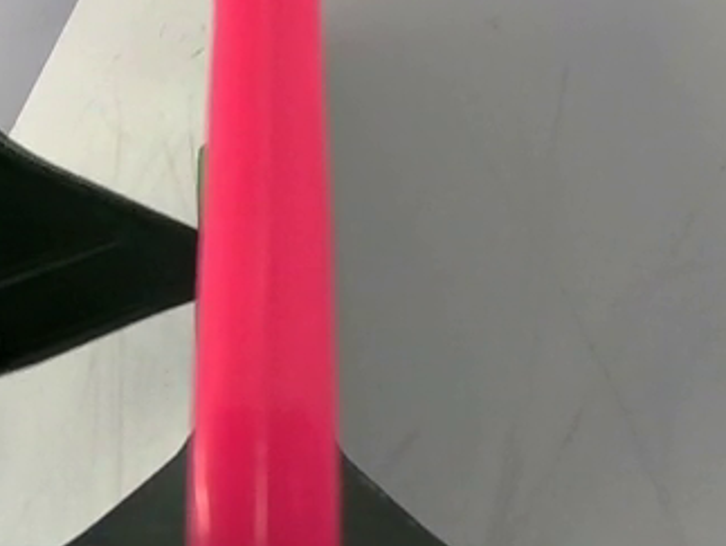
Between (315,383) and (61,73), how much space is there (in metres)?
0.67

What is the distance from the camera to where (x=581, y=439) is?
24.2 cm

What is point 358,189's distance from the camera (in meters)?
0.35

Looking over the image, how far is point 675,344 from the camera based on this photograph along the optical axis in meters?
0.23

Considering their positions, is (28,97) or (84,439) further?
(28,97)

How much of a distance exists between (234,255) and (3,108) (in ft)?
2.47

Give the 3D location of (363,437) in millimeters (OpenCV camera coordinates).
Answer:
(-1, 56, 297)

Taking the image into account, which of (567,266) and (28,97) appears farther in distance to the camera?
(28,97)

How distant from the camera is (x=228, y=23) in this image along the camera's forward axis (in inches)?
3.35

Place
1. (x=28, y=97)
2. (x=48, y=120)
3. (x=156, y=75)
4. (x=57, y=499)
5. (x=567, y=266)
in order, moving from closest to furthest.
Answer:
(x=567, y=266), (x=57, y=499), (x=156, y=75), (x=48, y=120), (x=28, y=97)

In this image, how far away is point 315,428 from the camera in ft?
0.21

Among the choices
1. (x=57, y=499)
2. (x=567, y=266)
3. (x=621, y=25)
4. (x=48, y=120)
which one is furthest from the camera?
(x=48, y=120)

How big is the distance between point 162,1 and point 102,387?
0.903 ft

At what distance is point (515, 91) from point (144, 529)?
25.5 cm

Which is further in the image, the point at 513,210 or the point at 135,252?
the point at 513,210

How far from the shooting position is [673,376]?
231 mm

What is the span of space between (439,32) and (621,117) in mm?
103

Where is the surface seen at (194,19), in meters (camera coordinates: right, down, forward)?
(-0.102, -0.153, 0.525)

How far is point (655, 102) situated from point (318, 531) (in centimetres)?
23.6

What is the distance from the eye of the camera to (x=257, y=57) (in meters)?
0.08

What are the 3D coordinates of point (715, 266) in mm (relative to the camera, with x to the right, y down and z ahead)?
(90, -2, 235)

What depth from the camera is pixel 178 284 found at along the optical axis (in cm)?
25.4

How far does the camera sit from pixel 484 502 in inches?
10.01
